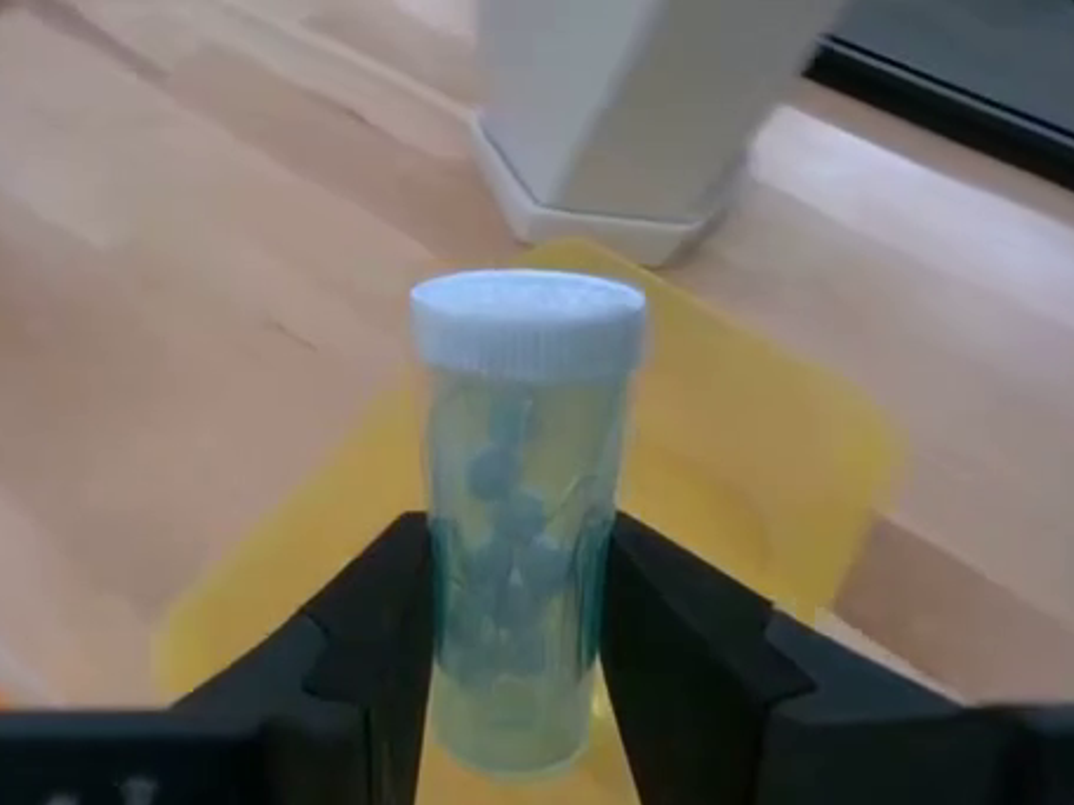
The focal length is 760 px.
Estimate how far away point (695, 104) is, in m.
0.277
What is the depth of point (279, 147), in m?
0.382
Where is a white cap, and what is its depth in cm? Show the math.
Position in the image: (528, 326)
Endpoints: (413, 327), (644, 327)
Size in the image = 644 - 413 = 231 px
True size ~ 2.8 cm
Distance from the camera = focal length * true size / size in the image = 760 * 2.8 / 231 = 9.2 cm
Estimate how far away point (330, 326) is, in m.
0.322
